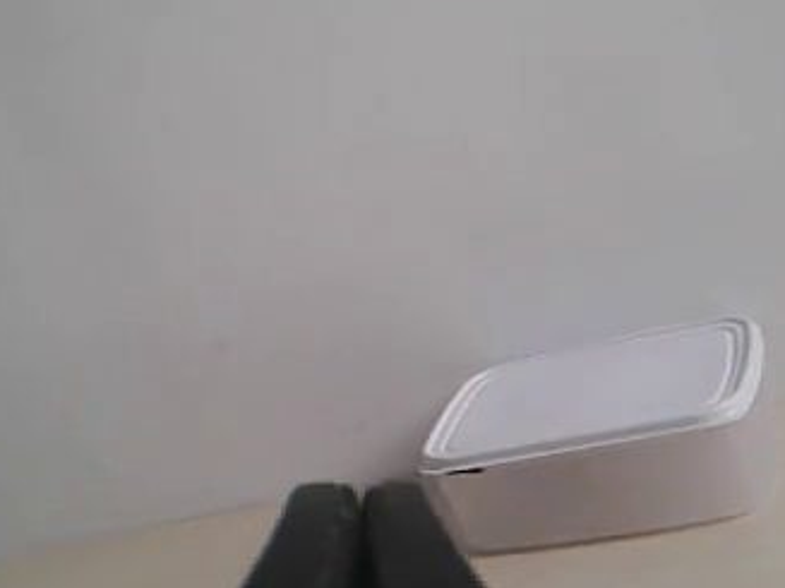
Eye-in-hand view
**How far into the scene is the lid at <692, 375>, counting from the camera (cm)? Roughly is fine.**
67 centimetres

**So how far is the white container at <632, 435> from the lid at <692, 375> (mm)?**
63 millimetres

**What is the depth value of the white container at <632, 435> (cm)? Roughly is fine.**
63 centimetres

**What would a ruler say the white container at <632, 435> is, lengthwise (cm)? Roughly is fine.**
20 centimetres

